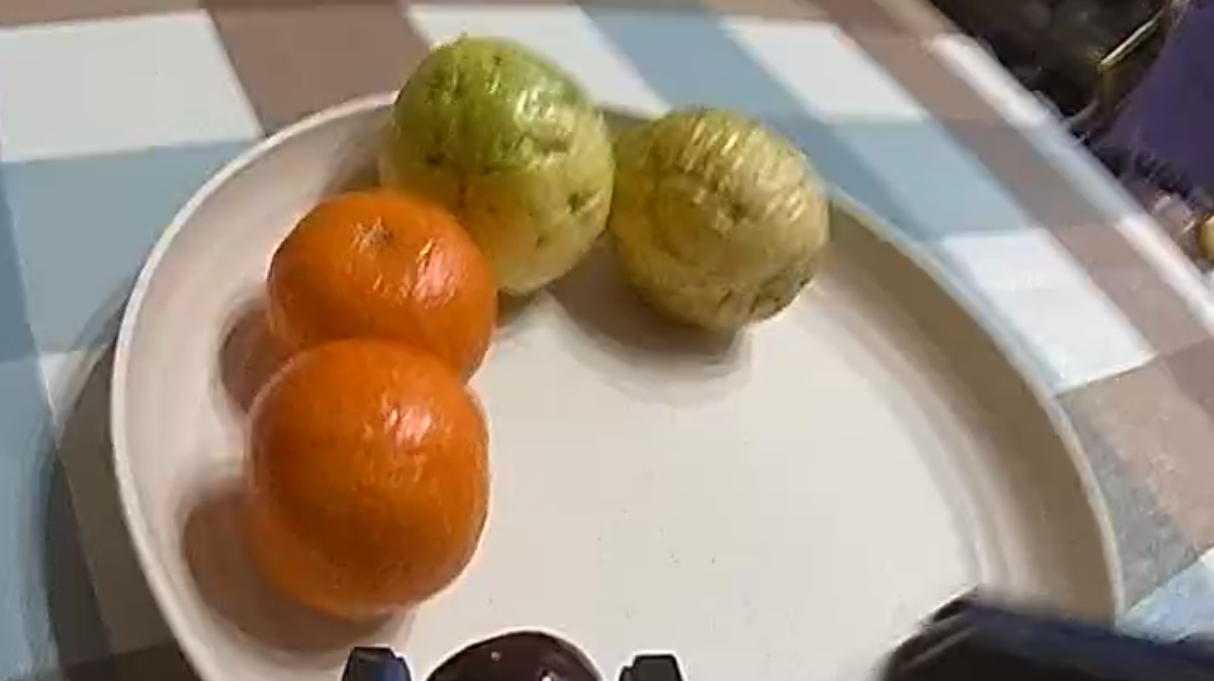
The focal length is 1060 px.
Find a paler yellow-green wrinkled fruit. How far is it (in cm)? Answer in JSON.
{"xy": [714, 221], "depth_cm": 24.3}
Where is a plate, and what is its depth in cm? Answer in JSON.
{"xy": [762, 507], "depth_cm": 24.1}
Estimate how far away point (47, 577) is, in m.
0.182
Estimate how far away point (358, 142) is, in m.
0.250
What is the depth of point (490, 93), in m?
0.227
